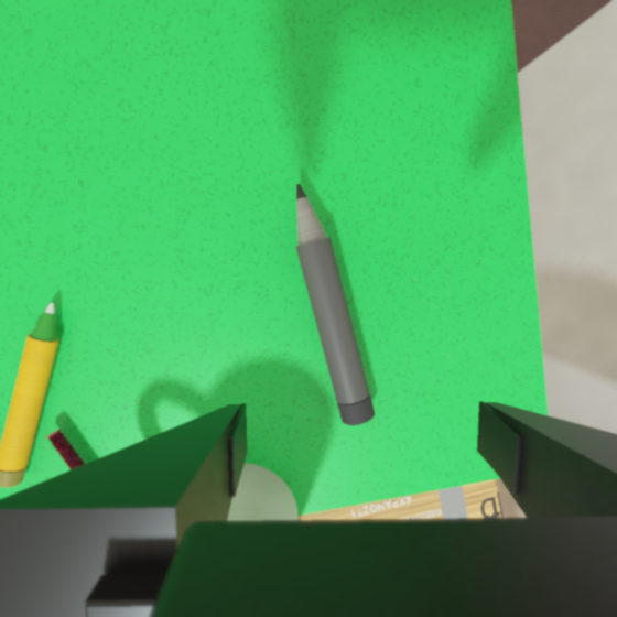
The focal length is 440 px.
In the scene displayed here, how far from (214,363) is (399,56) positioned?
0.617 ft

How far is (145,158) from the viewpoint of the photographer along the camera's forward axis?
0.226 meters

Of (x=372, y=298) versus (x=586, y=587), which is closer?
(x=586, y=587)

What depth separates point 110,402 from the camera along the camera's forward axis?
24.1cm

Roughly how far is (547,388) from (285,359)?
24.20 inches

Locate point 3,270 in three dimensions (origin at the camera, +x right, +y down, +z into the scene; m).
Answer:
(-0.158, -0.020, 0.229)

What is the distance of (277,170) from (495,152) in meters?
0.117

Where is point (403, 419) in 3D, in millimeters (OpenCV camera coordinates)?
(54, 63, 252)

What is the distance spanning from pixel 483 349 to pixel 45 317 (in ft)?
0.767

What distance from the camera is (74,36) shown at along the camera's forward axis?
0.713 feet

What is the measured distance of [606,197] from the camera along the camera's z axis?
49.1cm

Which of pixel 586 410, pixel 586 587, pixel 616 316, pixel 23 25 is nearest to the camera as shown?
pixel 586 587

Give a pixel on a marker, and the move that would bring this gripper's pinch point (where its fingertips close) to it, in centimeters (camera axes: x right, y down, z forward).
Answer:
(332, 315), offset (-0.4, -3.2, 8.9)

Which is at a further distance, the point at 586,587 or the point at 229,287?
the point at 229,287

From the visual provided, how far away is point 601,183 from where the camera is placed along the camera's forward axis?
1.622ft

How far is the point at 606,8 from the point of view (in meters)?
0.436

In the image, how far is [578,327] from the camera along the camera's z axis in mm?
591

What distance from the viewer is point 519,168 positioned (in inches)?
9.39
